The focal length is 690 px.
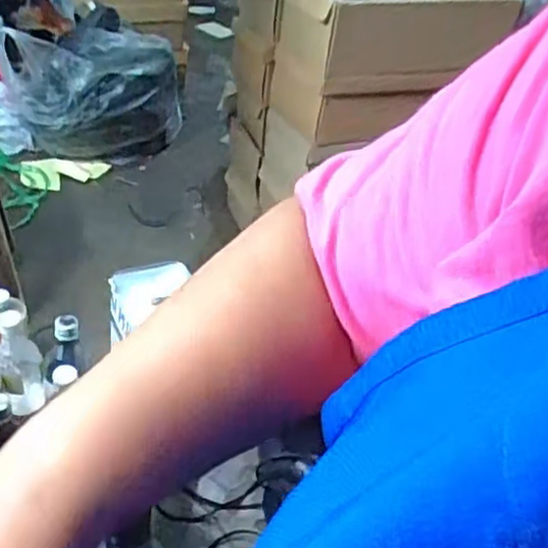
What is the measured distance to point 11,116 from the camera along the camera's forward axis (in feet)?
5.021

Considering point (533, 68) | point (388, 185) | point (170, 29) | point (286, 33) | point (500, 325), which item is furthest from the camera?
point (170, 29)

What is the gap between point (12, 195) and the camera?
1.432 metres

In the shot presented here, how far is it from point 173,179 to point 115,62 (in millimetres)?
285

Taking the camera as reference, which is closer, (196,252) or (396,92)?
(396,92)

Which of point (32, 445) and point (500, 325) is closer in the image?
point (500, 325)

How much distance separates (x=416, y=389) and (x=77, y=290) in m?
1.045

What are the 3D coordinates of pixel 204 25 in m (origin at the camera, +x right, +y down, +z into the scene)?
(-0.251, -0.852, 2.450)

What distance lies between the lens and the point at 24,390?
920 mm

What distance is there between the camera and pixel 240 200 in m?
1.469

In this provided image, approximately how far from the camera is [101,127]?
1565 millimetres

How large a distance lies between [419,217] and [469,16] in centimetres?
92.0

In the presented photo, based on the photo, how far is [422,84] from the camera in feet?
3.737

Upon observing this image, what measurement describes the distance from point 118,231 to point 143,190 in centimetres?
14.5

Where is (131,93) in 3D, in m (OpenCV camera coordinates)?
(-0.324, -0.404, 1.562)

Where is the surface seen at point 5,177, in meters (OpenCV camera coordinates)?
(-0.588, -0.211, 1.468)

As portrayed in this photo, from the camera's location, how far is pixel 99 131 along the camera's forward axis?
1574 millimetres

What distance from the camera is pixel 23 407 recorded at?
917mm

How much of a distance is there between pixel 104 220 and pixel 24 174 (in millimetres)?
224

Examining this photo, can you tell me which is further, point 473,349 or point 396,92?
point 396,92

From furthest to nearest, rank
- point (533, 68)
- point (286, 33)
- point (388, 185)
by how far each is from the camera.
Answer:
point (286, 33) → point (388, 185) → point (533, 68)

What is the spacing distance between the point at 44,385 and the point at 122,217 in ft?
1.986

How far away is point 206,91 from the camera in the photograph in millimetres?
1843
